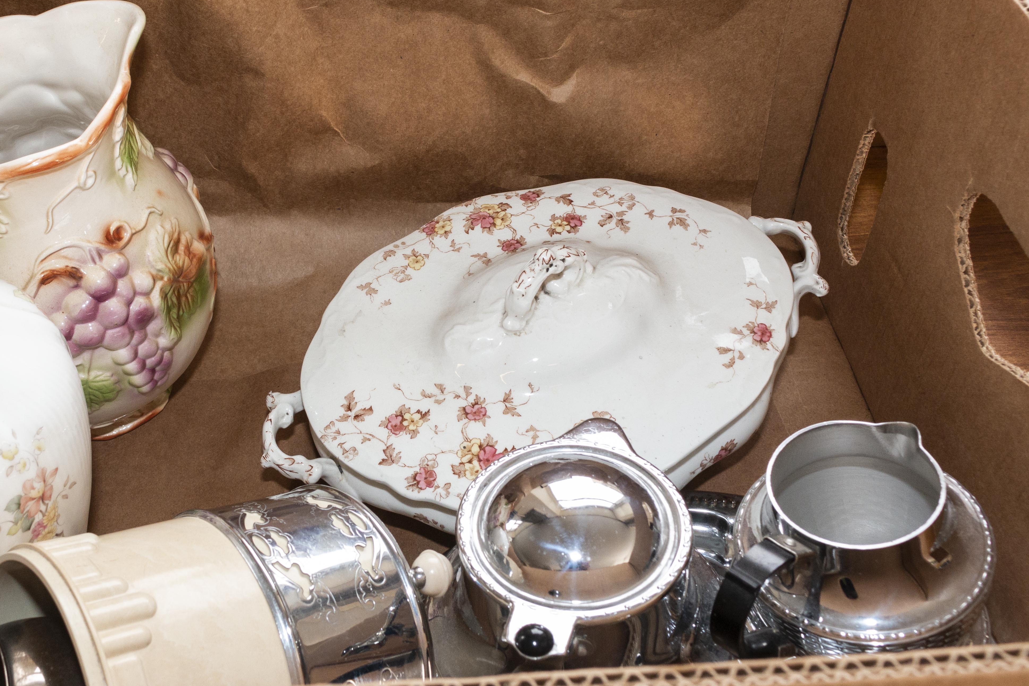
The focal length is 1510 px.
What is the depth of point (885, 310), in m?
0.866
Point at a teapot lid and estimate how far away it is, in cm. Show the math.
Pixel: (572, 533)
Opposite edges: (468, 573), (677, 494)
Size in the image = sqrt((677 - 468)**2 + (573 - 494)**2) = 223 px
Actual size ~ 9.2 cm
Depth = focal length * actual size / size in the image = 1510 * 9.2 / 223 = 62.3 cm
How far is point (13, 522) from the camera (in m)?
0.670
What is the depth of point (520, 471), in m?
0.642
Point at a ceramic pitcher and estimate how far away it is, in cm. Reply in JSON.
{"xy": [36, 196], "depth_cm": 75.2}
